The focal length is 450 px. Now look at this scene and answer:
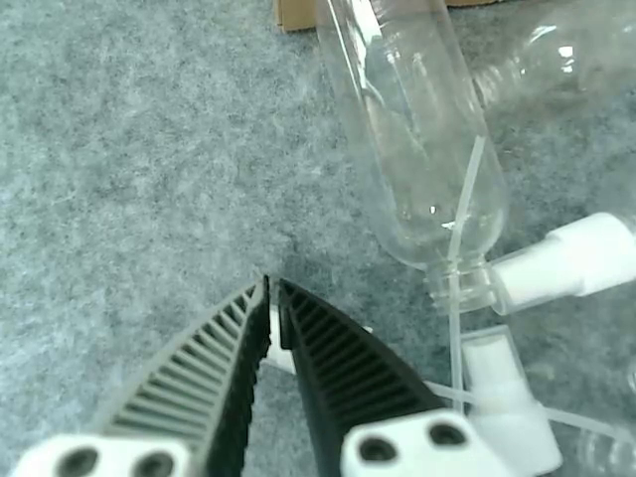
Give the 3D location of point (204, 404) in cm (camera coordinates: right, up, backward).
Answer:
(-2.2, -3.1, -8.8)

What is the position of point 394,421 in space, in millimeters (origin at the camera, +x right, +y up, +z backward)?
(14, -31, -79)

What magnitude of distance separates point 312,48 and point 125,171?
86 millimetres

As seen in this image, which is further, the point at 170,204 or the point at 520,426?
the point at 170,204

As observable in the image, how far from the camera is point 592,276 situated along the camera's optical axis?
12.0 centimetres

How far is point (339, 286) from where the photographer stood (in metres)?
0.154

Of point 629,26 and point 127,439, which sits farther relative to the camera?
point 629,26

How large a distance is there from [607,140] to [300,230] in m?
0.109

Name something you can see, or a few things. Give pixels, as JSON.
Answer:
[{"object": "bottle", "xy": [417, 149]}]

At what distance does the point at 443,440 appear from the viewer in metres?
0.077

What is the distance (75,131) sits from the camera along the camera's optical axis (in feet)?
0.570

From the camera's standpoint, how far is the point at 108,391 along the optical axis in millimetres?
150

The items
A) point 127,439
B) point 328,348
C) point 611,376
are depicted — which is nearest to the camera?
point 127,439

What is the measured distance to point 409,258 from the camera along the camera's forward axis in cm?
13.6

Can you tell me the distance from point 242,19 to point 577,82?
128 millimetres

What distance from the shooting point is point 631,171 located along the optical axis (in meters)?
0.150

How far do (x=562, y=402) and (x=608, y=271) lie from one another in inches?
1.72

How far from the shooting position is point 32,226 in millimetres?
165
